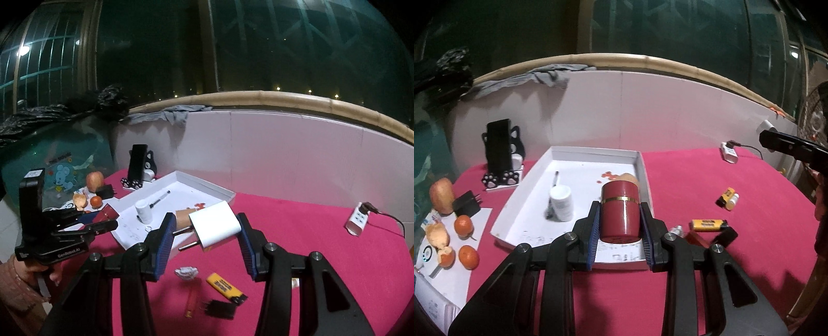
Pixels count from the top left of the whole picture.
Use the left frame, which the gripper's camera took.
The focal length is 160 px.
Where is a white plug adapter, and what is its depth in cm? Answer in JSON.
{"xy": [214, 227], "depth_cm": 9.7}
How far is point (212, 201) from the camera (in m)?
0.46
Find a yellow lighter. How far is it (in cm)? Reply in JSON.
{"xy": [224, 285], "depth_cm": 22.1}
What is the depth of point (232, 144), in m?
0.45
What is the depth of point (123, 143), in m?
0.66
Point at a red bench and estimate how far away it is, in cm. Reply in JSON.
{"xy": [324, 227], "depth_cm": 30.3}
